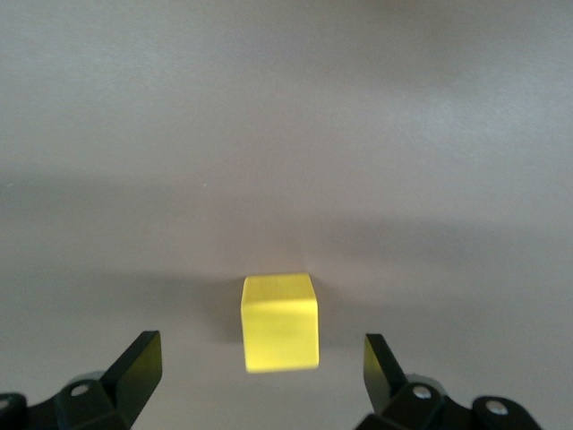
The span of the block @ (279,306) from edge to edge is 50 millimeters.
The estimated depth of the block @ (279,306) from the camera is 229 millimeters.
